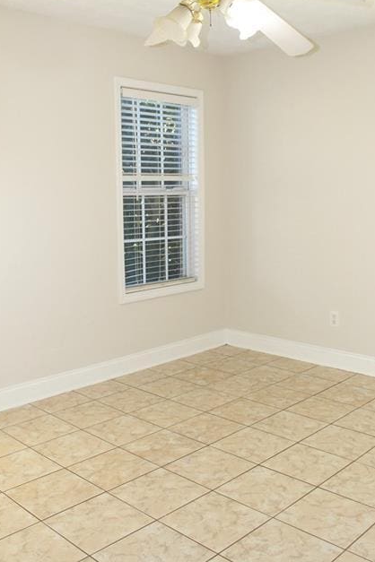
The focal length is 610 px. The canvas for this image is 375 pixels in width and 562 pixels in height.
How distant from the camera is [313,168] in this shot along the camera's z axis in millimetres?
4550

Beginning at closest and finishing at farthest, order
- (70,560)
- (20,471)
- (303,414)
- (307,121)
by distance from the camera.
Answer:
(70,560) < (20,471) < (303,414) < (307,121)

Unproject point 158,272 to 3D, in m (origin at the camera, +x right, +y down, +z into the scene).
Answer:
(-0.23, -0.06, 4.79)

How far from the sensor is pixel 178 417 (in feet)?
12.0

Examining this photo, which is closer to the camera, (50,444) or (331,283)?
(50,444)

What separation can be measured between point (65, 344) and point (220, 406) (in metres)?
1.12

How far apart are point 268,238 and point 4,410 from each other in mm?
2388

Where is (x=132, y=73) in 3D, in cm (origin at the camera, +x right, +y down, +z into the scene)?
(-39, -148, 433)

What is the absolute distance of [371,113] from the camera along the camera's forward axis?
4165 mm

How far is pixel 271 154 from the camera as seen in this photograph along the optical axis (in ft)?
15.8

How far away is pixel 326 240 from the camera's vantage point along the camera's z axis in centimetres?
454

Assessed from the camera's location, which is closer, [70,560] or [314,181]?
[70,560]

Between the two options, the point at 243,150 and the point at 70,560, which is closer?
the point at 70,560

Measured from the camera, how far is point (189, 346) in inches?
196

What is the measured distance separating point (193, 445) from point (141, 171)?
84.2 inches

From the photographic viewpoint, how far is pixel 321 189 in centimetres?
452

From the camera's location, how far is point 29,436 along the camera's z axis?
3.41 metres

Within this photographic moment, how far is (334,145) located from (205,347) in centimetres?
193

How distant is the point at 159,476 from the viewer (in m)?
2.93

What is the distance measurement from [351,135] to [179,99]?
134cm

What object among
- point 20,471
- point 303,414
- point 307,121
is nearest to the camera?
point 20,471

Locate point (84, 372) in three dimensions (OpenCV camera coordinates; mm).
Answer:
(-709, 631, 4250)

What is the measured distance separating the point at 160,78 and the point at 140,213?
1013 mm
